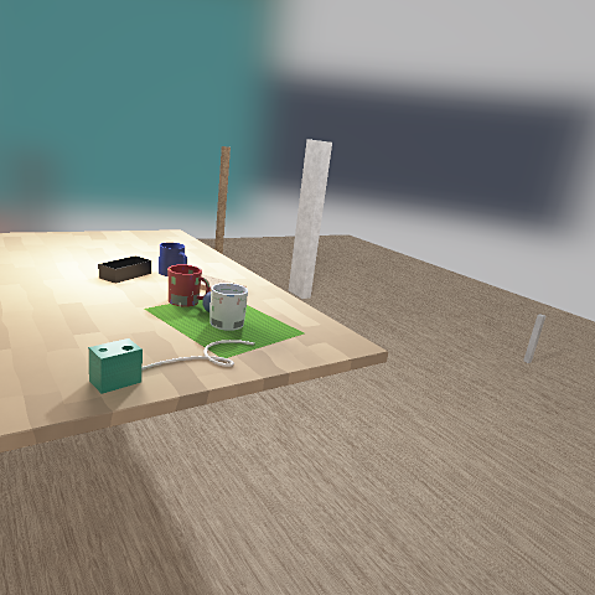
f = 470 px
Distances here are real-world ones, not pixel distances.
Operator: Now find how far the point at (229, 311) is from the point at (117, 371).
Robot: 0.346 meters
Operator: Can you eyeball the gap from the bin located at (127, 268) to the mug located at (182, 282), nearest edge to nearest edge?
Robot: 0.183 meters
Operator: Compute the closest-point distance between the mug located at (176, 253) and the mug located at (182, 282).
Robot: 0.146 meters
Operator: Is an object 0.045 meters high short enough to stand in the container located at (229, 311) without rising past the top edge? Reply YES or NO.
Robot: YES
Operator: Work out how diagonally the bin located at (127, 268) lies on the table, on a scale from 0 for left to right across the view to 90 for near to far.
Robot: 63°
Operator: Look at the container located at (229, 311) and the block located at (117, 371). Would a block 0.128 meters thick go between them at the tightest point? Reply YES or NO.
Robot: YES
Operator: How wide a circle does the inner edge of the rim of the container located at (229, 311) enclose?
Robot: 0.080 meters
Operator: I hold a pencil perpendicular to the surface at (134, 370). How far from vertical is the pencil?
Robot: 90°
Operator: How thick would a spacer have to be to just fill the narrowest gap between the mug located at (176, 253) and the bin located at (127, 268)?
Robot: 0.022 meters
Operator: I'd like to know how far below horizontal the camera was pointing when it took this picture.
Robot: 19°
